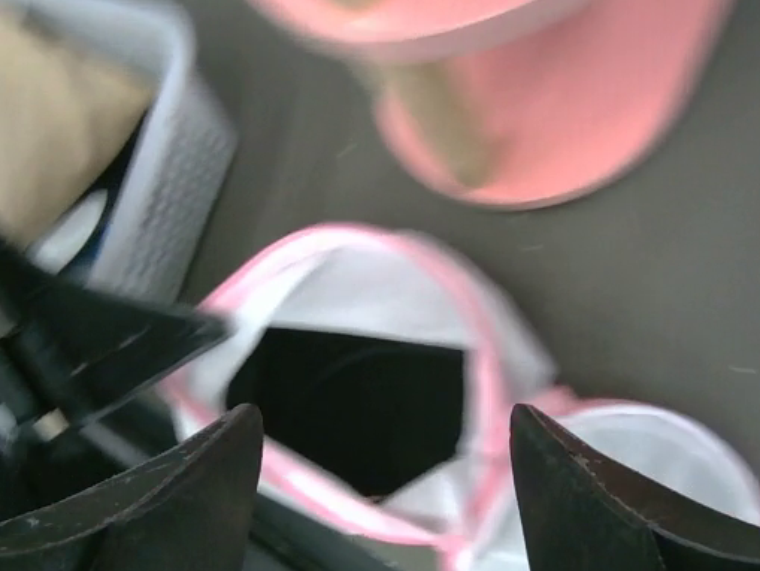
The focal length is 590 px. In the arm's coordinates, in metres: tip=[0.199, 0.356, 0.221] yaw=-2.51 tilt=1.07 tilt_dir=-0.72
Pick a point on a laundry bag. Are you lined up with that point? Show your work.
Laundry bag: at (385, 360)
Where the gripper would land if lowered straight down: (488, 421)
Gap right in the image ≈ -0.053 m
Gap up in the image ≈ 0.030 m
Image right, in the arm's axes = (cos(yaw), sin(yaw)) = (cos(-2.51), sin(-2.51)) = (-0.807, -0.590)
Image up, in the arm's axes = (-sin(yaw), cos(yaw)) = (0.590, -0.807)
Move = gap right × image right + gap up × image up = -0.053 × (-0.807, -0.590) + 0.030 × (0.590, -0.807) = (0.060, 0.007) m
Goal = tip + move = (0.199, 0.356) + (0.060, 0.007) = (0.259, 0.363) m
Distance to move = √(0.060² + 0.007²) = 0.060 m
Lined up (within 0.02 m)? 0.060 ≥ 0.02, so no
